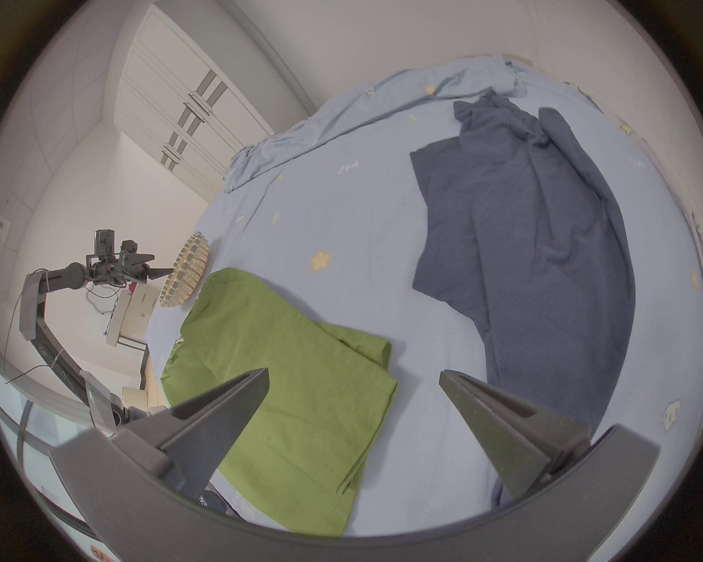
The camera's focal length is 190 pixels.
am i right that the surface at (281, 169) is further from camera than the surface at (415, 326)
Yes or no?
Yes.
Which one is more in the foreground, the surface at (303, 361) or the surface at (215, 281)?
The surface at (303, 361).
Who's farther from the camera here, the surface at (490, 189) or the surface at (431, 358)?
The surface at (490, 189).
